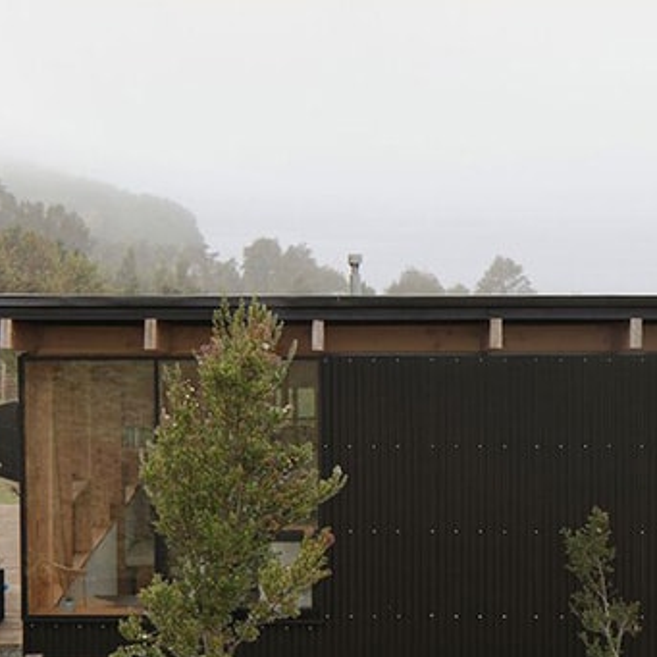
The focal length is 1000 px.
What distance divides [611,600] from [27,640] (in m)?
6.93

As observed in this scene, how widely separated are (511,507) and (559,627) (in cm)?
150

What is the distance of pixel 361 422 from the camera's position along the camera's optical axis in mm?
11966

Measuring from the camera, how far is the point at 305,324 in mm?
12239

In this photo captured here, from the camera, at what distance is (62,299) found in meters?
11.9

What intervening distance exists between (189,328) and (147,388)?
0.92 meters

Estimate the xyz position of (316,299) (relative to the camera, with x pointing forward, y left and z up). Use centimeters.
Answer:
(1155, 12, 34)

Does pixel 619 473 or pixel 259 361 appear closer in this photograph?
pixel 259 361

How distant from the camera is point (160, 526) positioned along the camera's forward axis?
21.8ft

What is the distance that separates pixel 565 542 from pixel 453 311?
299 cm

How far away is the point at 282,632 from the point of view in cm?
1226

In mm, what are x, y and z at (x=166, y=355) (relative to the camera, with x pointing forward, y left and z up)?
(12573, 1979, -312)

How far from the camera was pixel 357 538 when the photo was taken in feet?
39.6

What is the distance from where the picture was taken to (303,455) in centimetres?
672

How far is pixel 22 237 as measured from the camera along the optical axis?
4837cm

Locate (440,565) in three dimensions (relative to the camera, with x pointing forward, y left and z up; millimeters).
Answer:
(12070, -1342, -2783)

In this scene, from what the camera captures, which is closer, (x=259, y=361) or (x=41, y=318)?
(x=259, y=361)

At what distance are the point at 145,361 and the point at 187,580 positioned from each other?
6.13 meters

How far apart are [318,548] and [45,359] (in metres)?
7.04

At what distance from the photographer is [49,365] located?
504 inches

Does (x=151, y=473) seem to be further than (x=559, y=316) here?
No
